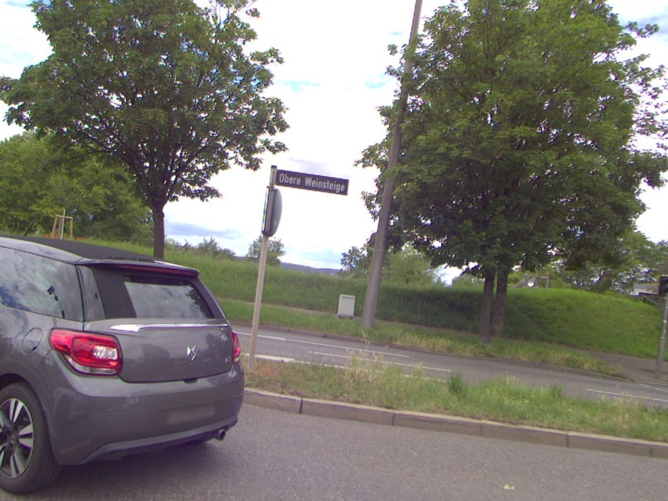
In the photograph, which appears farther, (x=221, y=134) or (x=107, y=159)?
(x=107, y=159)

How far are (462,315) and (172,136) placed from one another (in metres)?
14.7

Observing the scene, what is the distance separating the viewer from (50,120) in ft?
42.6

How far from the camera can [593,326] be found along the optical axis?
24977mm

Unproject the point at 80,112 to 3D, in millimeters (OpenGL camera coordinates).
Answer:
(-5842, 3047, -12284)

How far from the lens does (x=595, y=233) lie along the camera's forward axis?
19.4m

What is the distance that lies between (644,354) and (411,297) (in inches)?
377

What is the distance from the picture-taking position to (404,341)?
15343mm

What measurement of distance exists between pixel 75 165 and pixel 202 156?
4.19 metres

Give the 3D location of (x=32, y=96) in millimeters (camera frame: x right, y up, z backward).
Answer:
(-7339, 3590, -12928)

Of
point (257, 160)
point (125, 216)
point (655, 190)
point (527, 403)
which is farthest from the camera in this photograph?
point (125, 216)

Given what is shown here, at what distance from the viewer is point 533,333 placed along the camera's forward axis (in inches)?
892

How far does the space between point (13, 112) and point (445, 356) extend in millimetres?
13294

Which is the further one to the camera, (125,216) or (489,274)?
(125,216)

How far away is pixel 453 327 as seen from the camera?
21722 millimetres

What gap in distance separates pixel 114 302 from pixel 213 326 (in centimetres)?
62

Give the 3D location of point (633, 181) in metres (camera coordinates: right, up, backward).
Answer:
(11.34, 2.51, -21.52)

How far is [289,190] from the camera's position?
684cm

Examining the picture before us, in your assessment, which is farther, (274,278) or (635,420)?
(274,278)

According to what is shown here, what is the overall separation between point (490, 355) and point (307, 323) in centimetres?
525

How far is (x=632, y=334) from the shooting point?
25222mm

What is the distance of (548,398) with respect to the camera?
7.51 m

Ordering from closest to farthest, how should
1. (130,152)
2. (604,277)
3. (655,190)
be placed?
(130,152) < (655,190) < (604,277)
